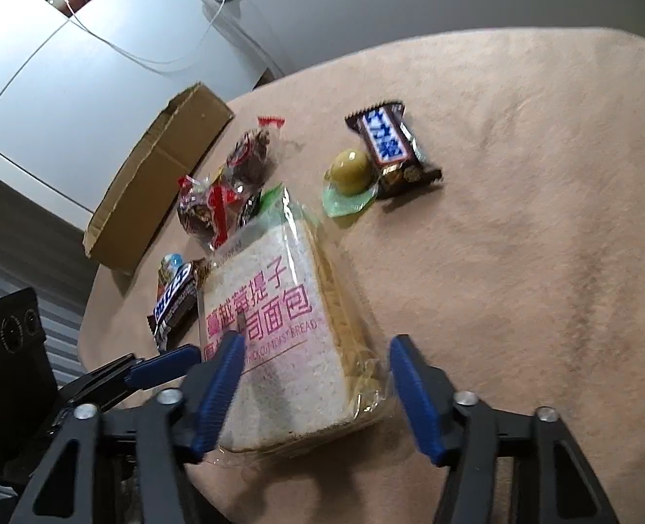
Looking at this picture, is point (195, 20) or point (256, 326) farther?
point (195, 20)

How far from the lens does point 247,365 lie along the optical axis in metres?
0.128

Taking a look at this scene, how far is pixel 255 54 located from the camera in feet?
2.330

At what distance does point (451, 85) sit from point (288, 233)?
16.1 cm

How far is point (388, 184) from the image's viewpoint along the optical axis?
154mm

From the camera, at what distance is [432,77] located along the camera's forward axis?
18.9 cm

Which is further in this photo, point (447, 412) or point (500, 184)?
point (500, 184)

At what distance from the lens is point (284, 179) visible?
227 millimetres

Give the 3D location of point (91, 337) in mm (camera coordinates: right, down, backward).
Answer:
(-344, 114, -343)

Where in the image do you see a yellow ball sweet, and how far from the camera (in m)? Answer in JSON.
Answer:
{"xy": [351, 171], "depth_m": 0.172}

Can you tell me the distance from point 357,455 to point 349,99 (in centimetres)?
25.2

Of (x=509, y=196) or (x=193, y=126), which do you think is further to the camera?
(x=193, y=126)

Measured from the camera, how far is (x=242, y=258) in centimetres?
15.8

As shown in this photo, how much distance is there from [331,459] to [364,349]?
61 mm

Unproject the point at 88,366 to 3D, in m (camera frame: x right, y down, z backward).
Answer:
(-0.340, 0.152, -0.321)

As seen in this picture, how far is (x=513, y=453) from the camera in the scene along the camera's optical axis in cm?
5.9

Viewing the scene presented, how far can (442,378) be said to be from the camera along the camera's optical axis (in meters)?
0.083

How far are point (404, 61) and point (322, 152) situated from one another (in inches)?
4.64
